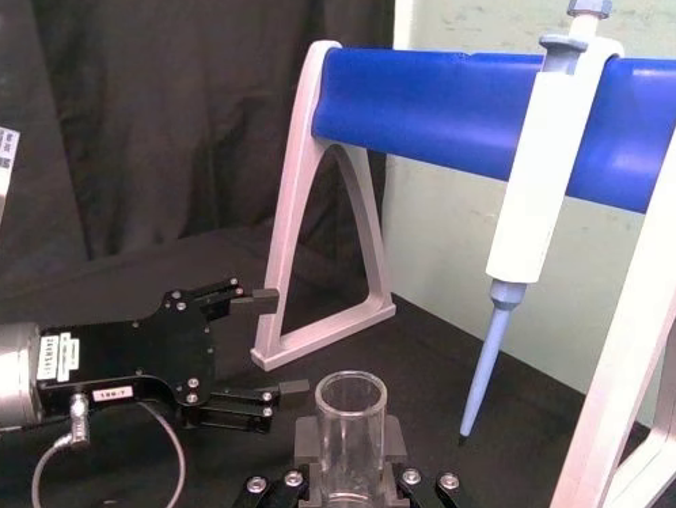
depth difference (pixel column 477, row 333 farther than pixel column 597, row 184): 682 millimeters
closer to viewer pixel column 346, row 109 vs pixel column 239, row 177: pixel column 346, row 109
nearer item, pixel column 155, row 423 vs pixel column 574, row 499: pixel column 574, row 499
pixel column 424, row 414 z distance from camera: 446 millimeters
